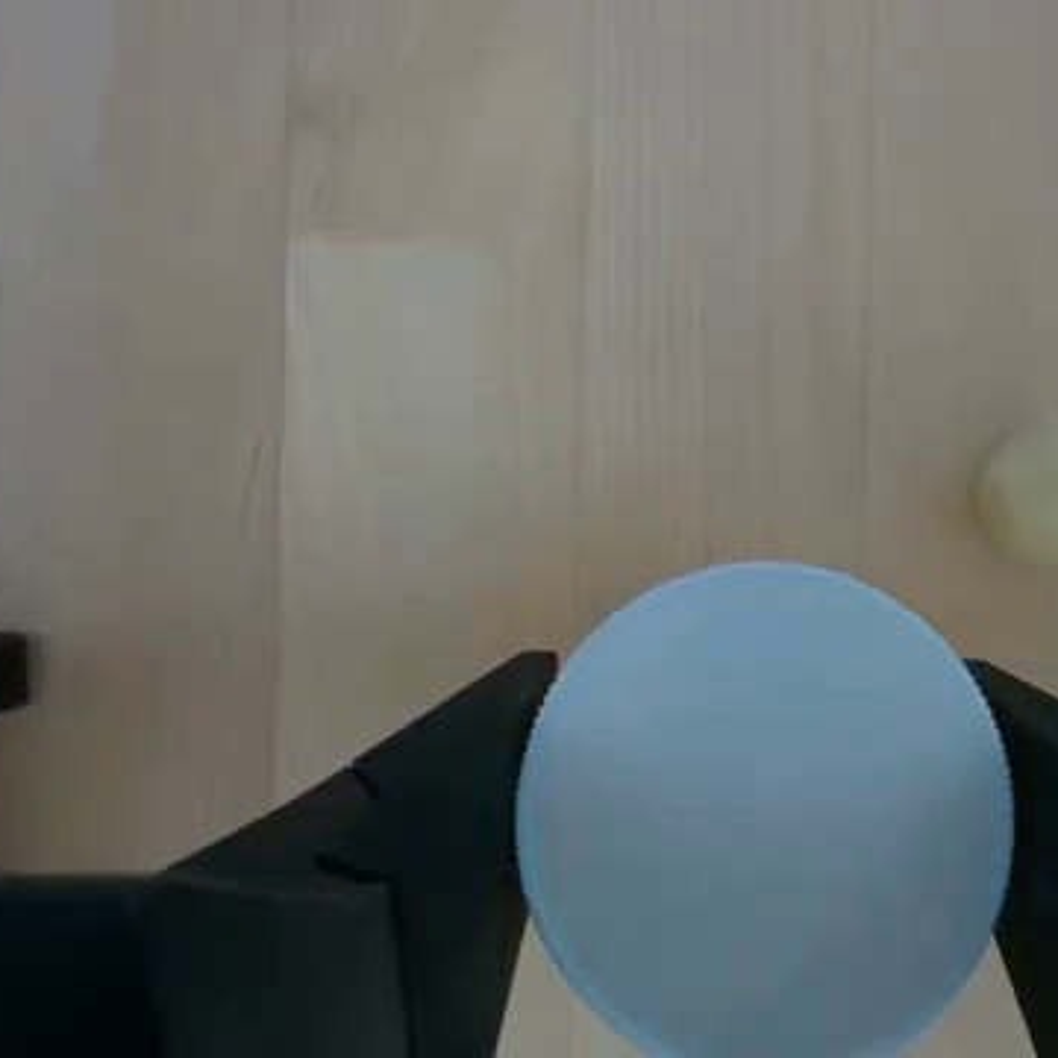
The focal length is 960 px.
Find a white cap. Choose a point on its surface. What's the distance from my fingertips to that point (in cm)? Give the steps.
Where the fingertips would meet: at (757, 703), depth: about 11.0 cm
White cap: at (765, 794), depth: about 8.2 cm
Forward = object depth - fingertip depth = 8.2 - 11.0 = -2.8 cm
Right of the fingertips: about -0.2 cm
Down from the fingertips: about 0.3 cm
Total distance = sqrt(forward^2 + right^2 + down^2) = sqrt((-2.8)^2 + (-0.2)^2 + 0.3^2) = 2.8 cm
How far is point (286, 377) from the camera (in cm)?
14.9
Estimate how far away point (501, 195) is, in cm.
15.2
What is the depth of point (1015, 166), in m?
0.158
